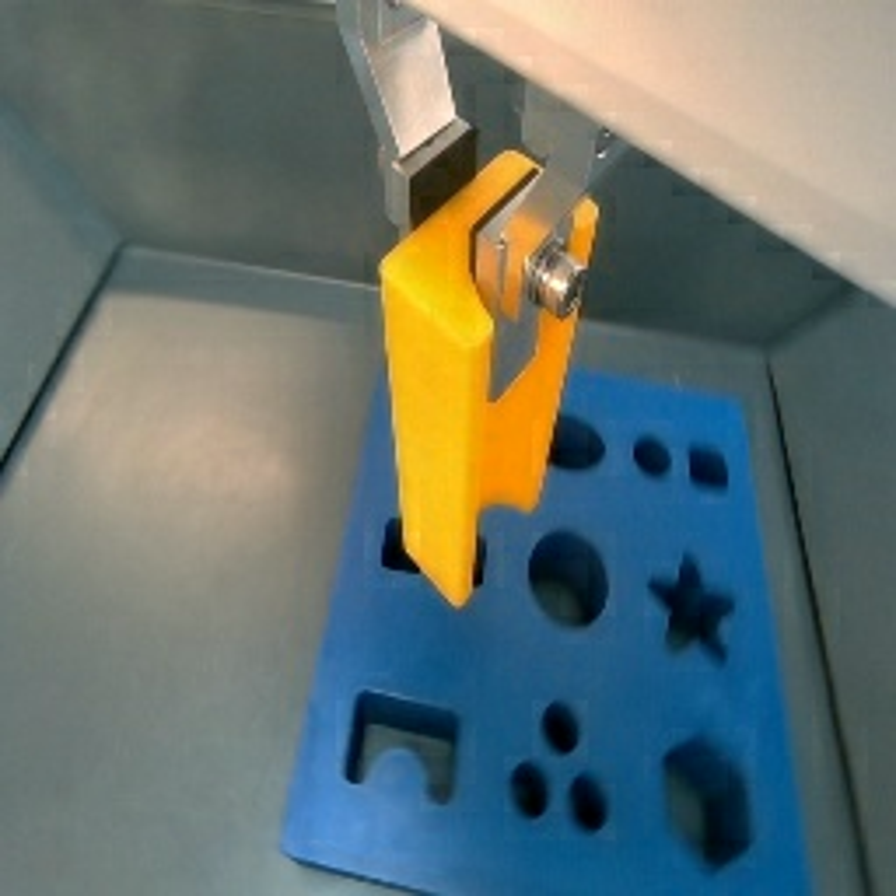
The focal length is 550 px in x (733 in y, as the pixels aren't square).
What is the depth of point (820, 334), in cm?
38.6
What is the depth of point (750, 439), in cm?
39.5
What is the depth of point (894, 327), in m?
0.34
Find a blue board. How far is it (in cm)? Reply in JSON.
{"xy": [603, 712], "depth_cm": 26.3}
